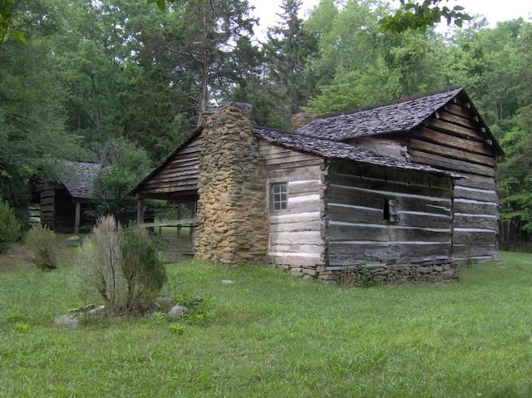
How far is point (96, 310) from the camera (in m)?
8.219
